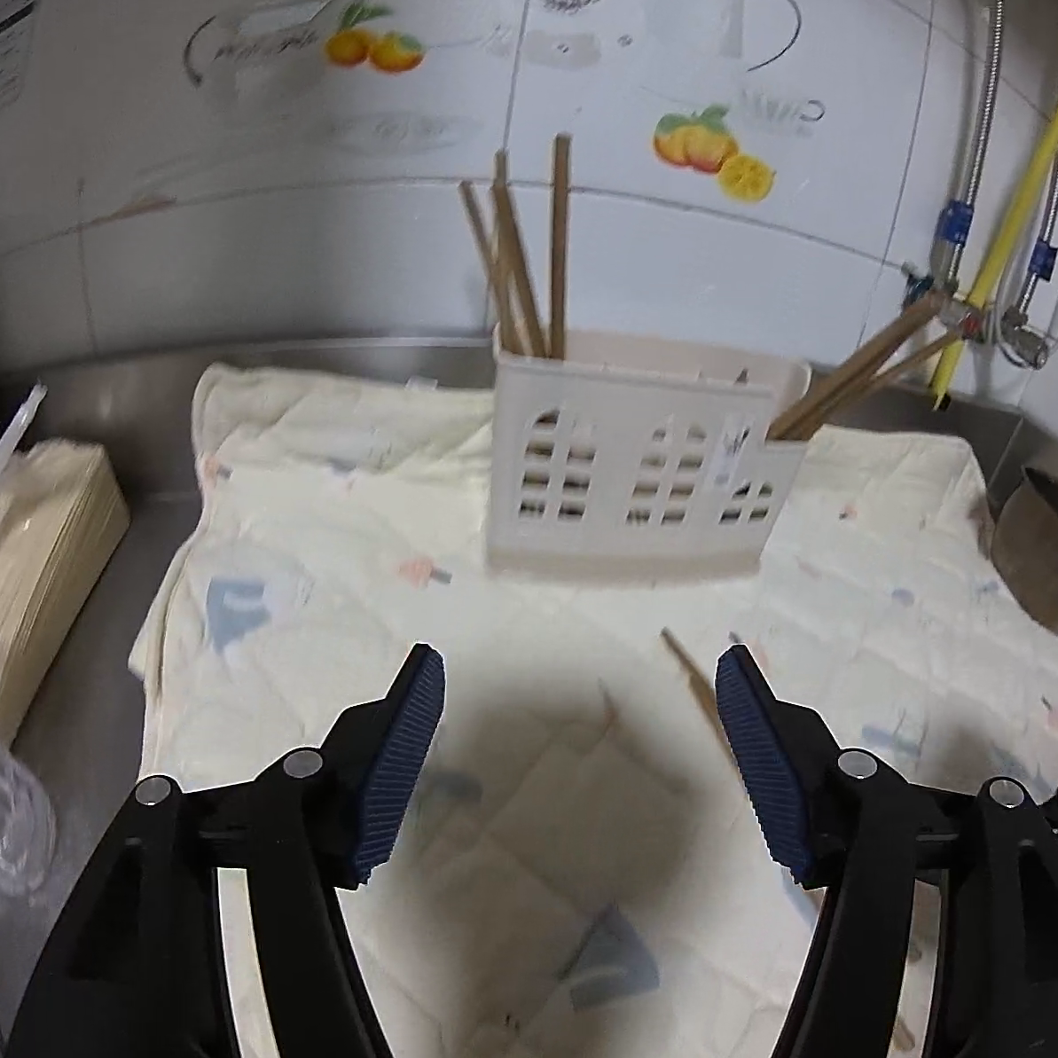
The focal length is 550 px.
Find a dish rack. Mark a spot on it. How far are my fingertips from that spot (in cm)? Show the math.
Where the fingertips would meet: at (579, 659), depth ~ 13.1 cm
Dish rack: at (636, 461), depth ~ 29.3 cm
Forward = object depth - fingertip depth = 29.3 - 13.1 = 16.2 cm
Right of the fingertips ~ 3.0 cm
Down from the fingertips ~ -6.4 cm
Distance = sqrt(forward**2 + right**2 + down**2) = sqrt(16.2**2 + 3.0**2 + (-6.4)**2) = 17.7 cm
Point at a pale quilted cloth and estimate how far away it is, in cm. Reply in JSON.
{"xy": [582, 913], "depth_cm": 18.1}
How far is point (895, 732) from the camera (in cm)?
26.9
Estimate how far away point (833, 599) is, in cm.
36.2
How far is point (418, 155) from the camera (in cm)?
28.6
